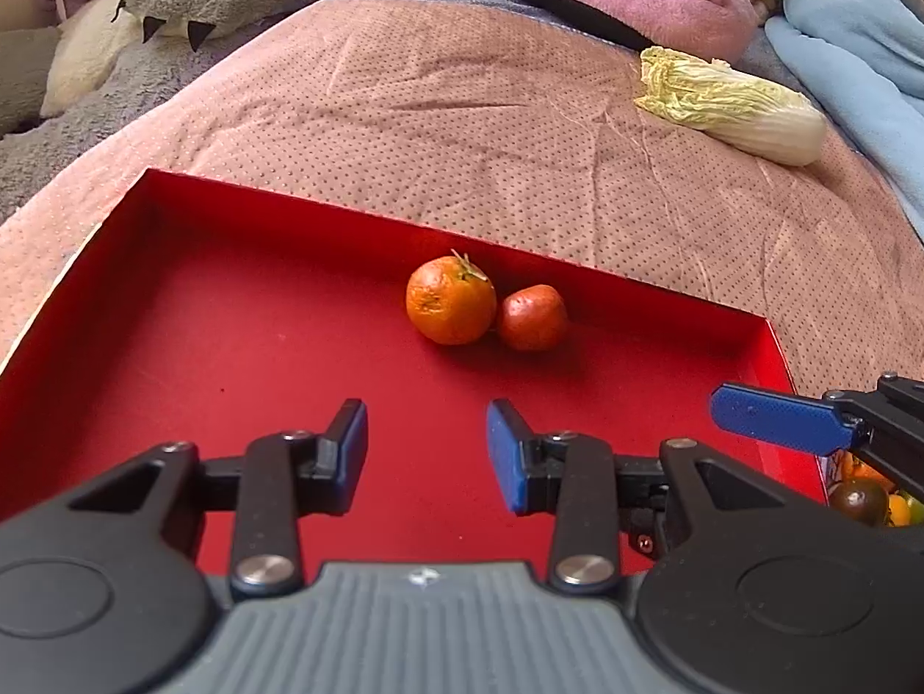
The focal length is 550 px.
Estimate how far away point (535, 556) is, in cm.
18.1
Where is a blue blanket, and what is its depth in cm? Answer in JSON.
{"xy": [868, 90], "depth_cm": 54.2}
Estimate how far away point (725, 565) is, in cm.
5.3
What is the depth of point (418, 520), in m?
0.18
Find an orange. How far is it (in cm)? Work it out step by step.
Location: (448, 293)
Edge pixels: (417, 268), (482, 333)
Apparent size = √((482 - 417)² + (333 - 268)²) = 92 px
True size ≈ 3.9 cm
Depth = focal length · true size / apparent size = 550 · 3.9 / 92 = 23.3 cm
